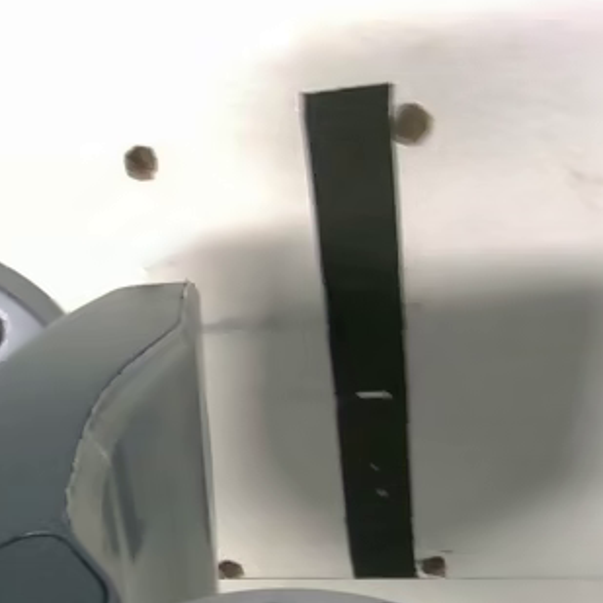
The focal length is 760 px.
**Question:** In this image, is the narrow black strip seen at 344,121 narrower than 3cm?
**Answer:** yes

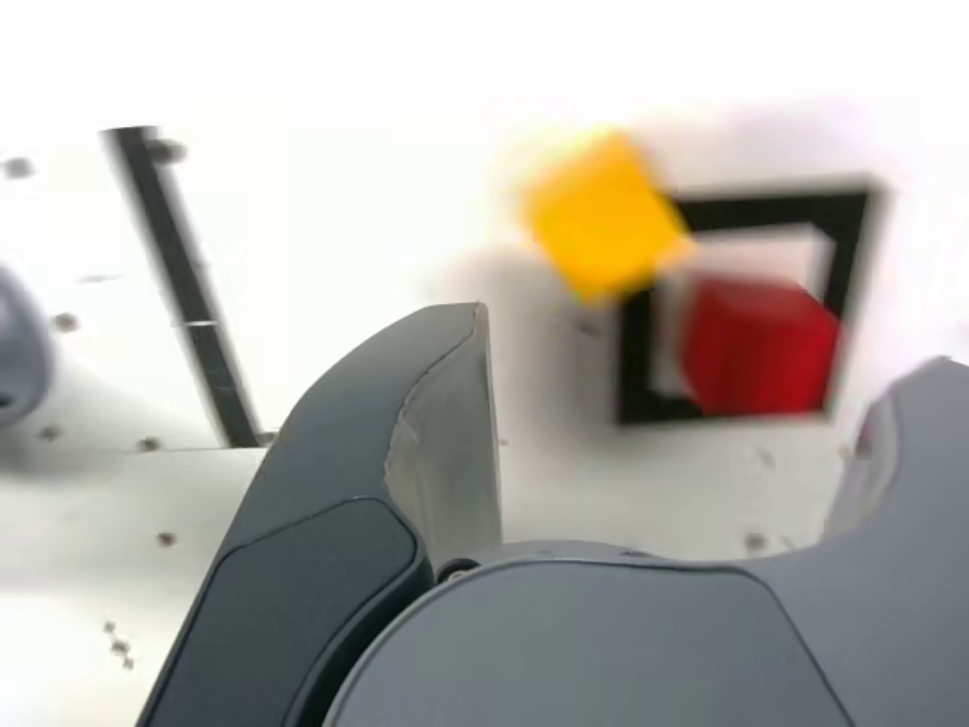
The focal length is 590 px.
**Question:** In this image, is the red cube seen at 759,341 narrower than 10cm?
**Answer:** yes

